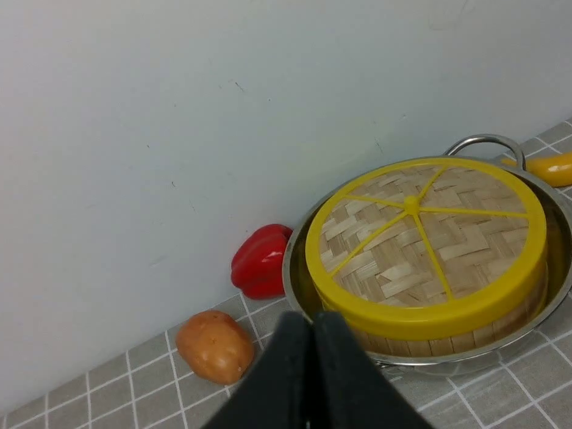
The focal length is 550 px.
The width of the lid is 8in.
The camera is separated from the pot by 17in.
